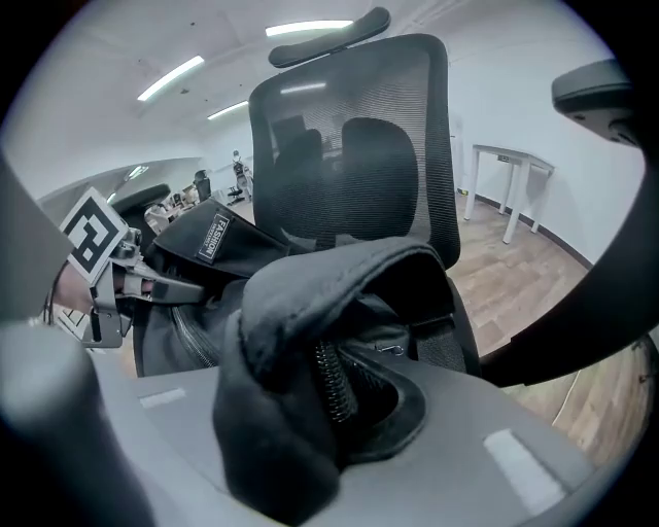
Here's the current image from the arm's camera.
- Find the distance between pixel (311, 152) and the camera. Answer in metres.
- 0.286 m
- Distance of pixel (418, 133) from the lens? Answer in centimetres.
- 19.9 cm
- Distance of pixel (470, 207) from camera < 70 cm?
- no
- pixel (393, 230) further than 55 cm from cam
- no
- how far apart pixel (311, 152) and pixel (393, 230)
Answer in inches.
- 9.2 in
